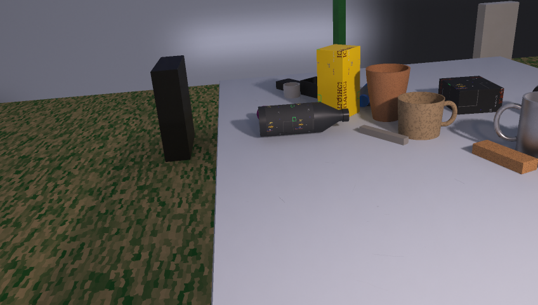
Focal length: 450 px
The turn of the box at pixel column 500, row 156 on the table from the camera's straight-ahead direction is 22°.
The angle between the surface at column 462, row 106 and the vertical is 0°.
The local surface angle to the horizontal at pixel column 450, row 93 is 90°.
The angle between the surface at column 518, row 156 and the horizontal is 1°.
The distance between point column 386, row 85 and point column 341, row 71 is 107 millimeters.
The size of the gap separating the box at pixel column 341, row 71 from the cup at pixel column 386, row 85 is 28 millimeters.
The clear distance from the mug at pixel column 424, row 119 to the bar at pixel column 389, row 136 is 20 millimeters.
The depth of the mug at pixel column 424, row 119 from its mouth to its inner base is 75 millimeters.
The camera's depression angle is 22°.
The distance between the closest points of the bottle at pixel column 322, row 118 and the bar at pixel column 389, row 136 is 28 millimeters.
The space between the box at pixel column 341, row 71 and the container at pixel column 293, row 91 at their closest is 150 millimeters.
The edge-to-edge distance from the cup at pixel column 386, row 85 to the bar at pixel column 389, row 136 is 70 millimeters.
